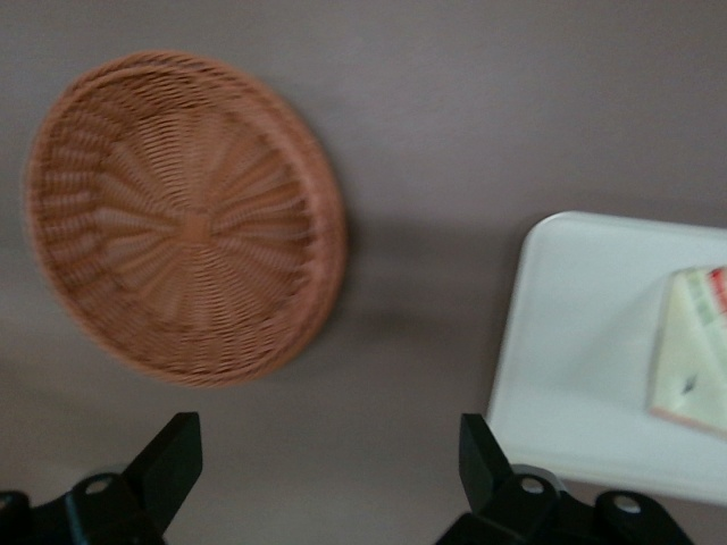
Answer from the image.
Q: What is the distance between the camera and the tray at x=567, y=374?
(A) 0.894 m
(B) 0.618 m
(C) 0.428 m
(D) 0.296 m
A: (C)
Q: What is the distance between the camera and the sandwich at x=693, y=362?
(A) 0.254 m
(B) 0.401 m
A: (B)
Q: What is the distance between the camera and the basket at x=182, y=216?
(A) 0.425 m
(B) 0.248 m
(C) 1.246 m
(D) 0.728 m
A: (A)
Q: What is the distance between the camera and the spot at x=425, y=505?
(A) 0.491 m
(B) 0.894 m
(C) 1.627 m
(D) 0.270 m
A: (A)
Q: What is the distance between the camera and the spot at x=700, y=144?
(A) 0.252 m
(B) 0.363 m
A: (B)
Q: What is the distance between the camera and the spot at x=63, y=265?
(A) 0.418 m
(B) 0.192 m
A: (A)
